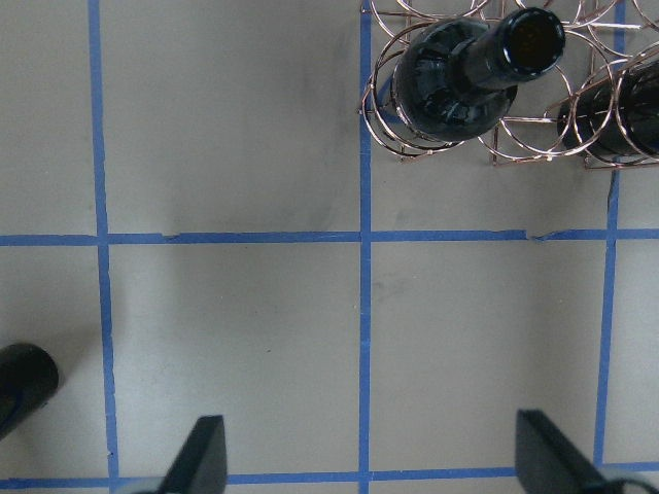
How much do the fingers need to go left or right to get in line with the bottle at 456,77?
right by 5.1 centimetres
How far ahead, along the approach direction, is the bottle at 456,77 from the gripper fingers?
about 9.5 centimetres
